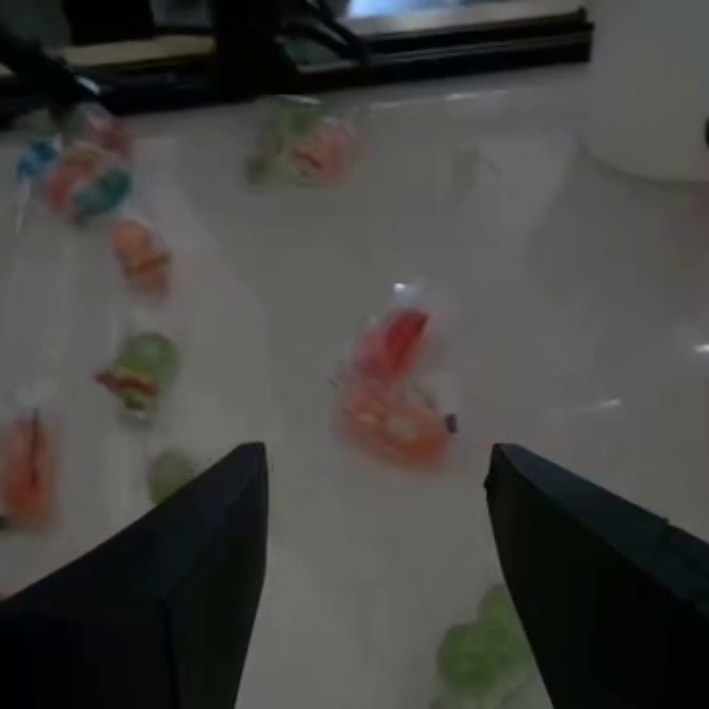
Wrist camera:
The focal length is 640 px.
**distance gripper fingertips→the red-orange candy at (x=390, y=394), in millimeters? A rough figure will do. Tell me briefly.**
Something like 165 mm.

